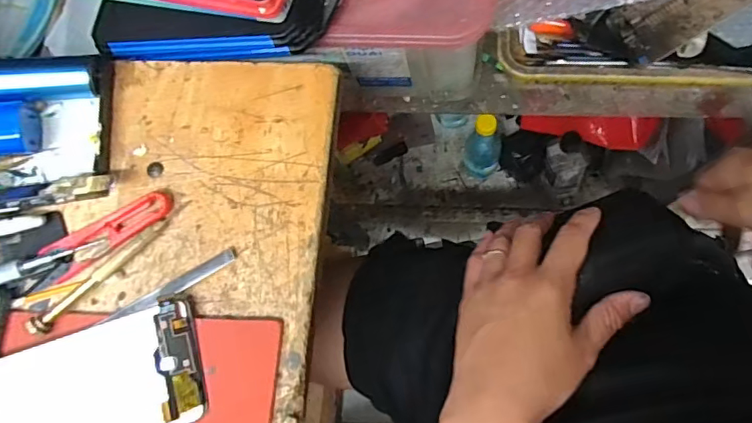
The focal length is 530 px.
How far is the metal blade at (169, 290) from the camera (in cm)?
33.3
